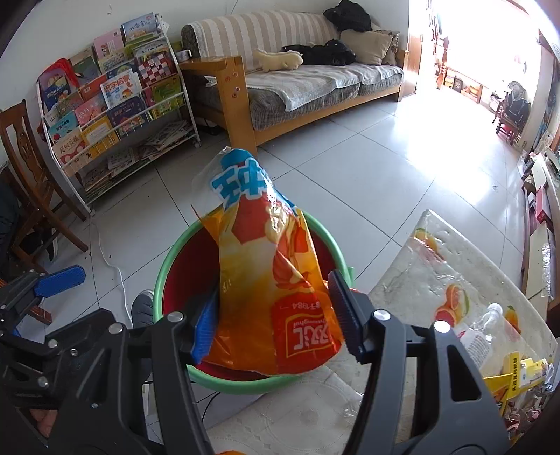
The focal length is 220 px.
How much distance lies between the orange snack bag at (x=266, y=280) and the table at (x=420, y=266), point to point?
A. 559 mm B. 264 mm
B.
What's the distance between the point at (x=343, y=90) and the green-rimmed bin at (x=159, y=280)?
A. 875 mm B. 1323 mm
B.
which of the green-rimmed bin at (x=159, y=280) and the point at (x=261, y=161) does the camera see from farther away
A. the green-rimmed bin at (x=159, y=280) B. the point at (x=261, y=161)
B.
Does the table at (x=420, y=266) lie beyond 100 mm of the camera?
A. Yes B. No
A.
